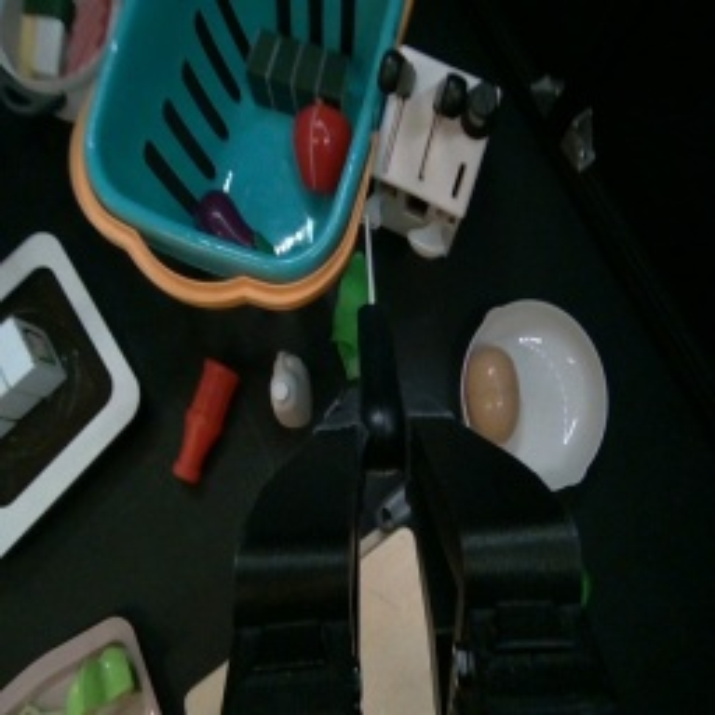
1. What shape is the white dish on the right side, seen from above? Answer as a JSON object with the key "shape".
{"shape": "round"}
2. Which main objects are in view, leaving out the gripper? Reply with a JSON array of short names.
["slotted basket", "toy eggplant", "red toy fruit or vegetable", "knife block", "knife", "bowl", "egg", "red bottle-shaped object", "small pale bottle", "tray"]
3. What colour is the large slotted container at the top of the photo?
Teal
4. Estimate the camera's range to the basket at x=241, y=127. Roughly is fine.
About 401 mm.
5. What's the distance to the egg at x=492, y=395 from the camera position? Roughly is fine.
About 345 mm.
6. How far away from the viewer does the knife at x=381, y=375 sit? Roughly is fine.
About 129 mm.
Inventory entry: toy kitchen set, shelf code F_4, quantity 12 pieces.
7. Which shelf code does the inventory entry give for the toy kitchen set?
The toy kitchen set has shelf code F_4.
8. Quick one: depth of the spot at x=129, y=54? Roughly is fine.
About 279 mm.
